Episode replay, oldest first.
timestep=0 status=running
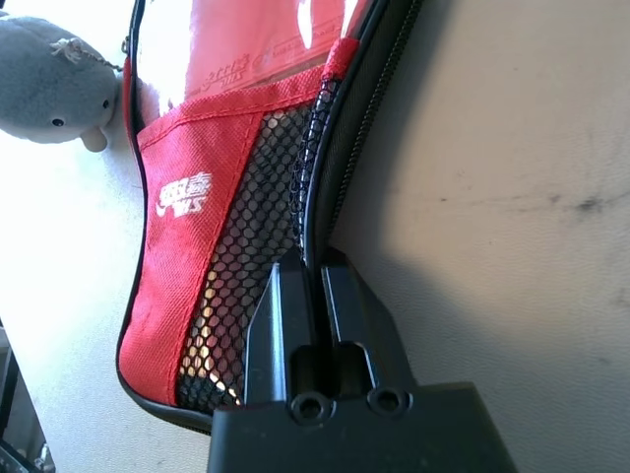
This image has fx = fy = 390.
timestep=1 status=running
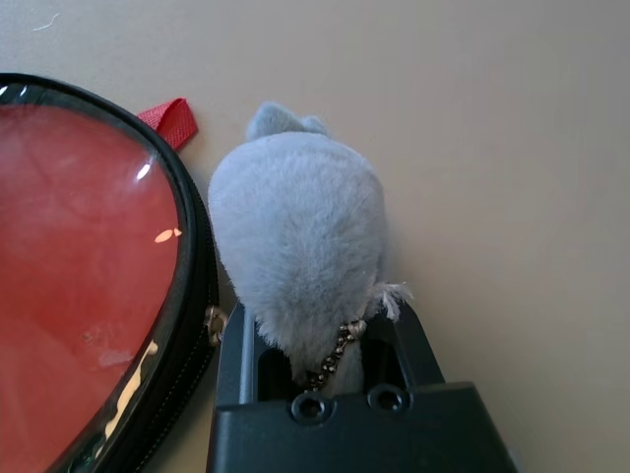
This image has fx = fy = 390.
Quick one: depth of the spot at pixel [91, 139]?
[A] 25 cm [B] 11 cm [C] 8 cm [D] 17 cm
[D]
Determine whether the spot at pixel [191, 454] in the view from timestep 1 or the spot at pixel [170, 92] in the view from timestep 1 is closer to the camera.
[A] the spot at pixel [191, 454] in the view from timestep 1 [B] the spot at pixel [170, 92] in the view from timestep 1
[A]
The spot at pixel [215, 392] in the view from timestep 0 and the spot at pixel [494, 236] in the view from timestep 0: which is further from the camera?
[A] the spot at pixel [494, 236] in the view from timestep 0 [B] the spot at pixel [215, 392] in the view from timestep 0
[B]
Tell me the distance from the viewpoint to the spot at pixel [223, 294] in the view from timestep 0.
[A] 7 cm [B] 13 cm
[B]
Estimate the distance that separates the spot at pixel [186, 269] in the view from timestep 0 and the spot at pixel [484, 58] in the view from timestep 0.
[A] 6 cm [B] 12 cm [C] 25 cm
[B]
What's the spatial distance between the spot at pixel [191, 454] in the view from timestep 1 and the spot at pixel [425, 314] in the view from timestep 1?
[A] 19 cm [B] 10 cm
[B]
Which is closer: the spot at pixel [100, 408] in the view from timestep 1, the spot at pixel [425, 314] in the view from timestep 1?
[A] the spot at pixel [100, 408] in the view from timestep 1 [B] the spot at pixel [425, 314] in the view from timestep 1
[A]
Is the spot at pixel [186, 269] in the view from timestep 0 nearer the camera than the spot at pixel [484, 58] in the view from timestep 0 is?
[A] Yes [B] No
[B]
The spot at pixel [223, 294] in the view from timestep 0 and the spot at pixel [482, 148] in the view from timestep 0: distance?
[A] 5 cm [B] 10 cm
[B]
